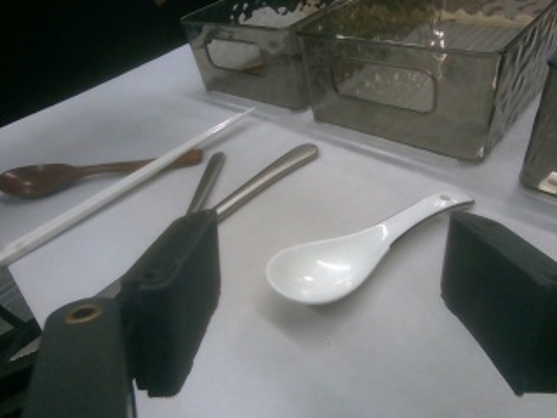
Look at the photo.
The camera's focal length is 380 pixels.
<question>Where along the depth axis is pixel column 145, row 378, counting from the camera? Use centimeters.</question>
<answer>~7.0 centimetres</answer>
<question>How far does the camera sit from pixel column 496, row 176? Use centimeters.</question>
<answer>~23.7 centimetres</answer>
<question>What's the depth to pixel column 429, row 140? Use centimeters.</question>
<answer>~26.1 centimetres</answer>
